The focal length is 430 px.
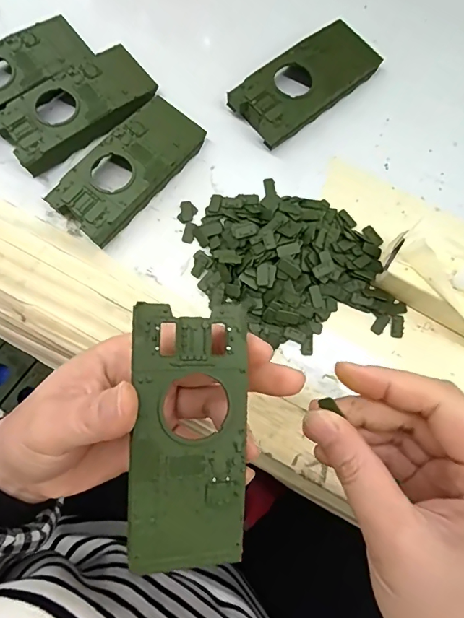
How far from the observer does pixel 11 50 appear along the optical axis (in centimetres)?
29.7

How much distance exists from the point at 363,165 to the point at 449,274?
0.331 feet

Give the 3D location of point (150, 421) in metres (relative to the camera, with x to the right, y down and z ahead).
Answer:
(-0.031, 0.043, 0.166)

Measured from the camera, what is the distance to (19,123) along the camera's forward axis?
0.28 m

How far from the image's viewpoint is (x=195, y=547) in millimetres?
173

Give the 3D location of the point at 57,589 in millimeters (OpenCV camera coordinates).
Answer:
(-85, 137, 211)

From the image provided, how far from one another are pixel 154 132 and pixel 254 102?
69 millimetres

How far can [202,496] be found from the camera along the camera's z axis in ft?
0.56

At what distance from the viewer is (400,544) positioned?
0.16 m

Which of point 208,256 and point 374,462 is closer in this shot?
point 374,462

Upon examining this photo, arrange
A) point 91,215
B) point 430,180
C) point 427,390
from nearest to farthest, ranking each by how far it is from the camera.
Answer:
point 427,390 < point 91,215 < point 430,180

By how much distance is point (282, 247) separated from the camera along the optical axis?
264 millimetres

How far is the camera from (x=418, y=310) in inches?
10.64

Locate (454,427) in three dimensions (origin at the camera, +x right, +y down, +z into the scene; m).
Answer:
(0.085, 0.045, 0.165)

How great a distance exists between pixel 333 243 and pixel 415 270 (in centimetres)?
5.2

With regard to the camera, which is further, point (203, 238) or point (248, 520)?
point (248, 520)

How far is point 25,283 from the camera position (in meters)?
0.27

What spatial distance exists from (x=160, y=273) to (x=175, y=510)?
15.4 cm

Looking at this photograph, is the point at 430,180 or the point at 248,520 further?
the point at 248,520

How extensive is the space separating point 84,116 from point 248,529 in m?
0.46

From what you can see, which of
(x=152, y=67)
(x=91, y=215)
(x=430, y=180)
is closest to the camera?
(x=91, y=215)

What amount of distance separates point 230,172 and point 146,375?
7.06 inches

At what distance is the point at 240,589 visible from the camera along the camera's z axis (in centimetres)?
35.6
